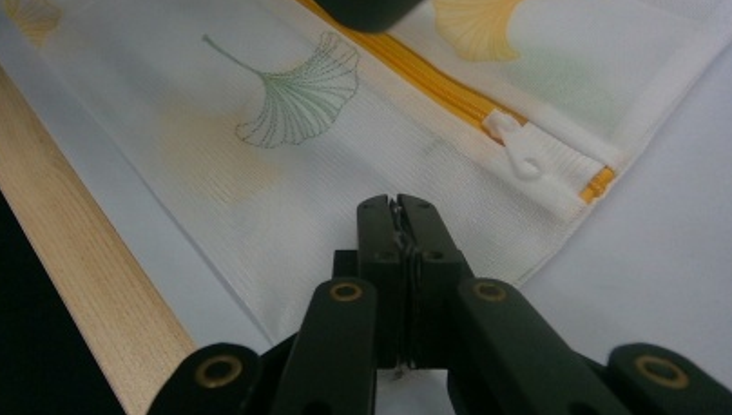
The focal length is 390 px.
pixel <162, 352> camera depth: 4.9 inches
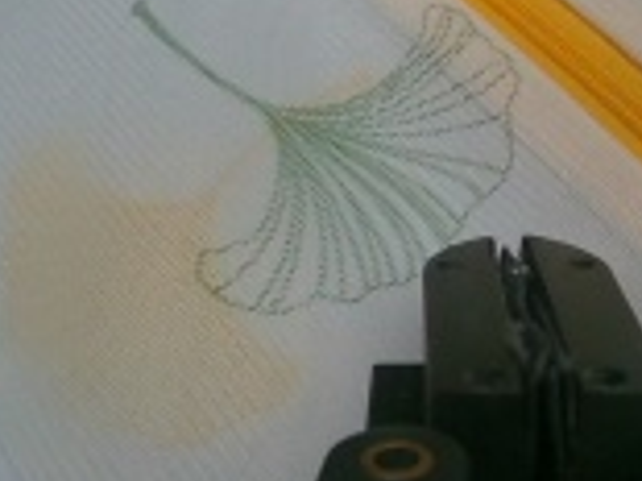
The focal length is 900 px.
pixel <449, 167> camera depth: 4.7 inches
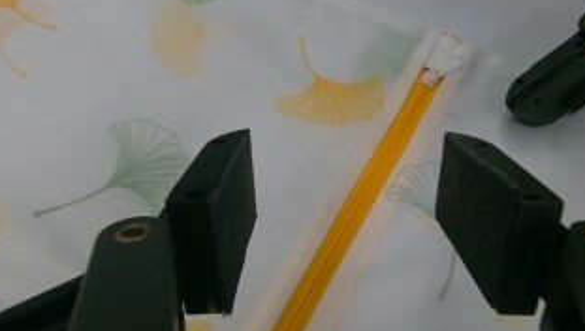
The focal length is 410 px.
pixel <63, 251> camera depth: 6.0 inches
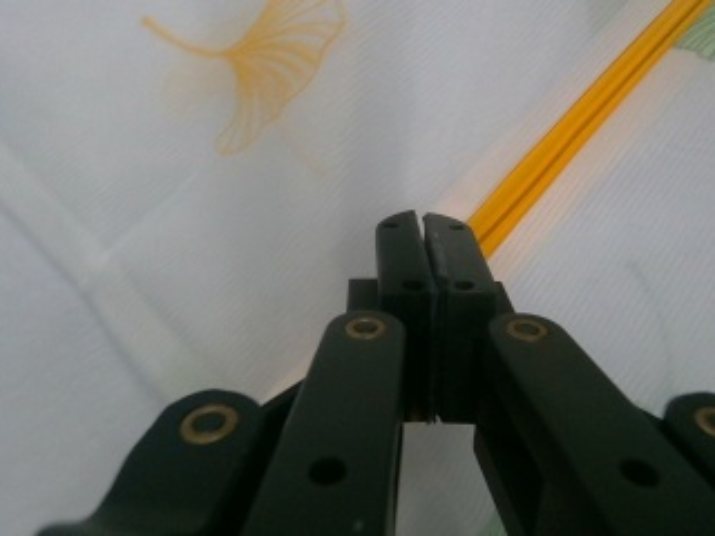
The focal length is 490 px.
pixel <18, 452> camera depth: 4.7 inches
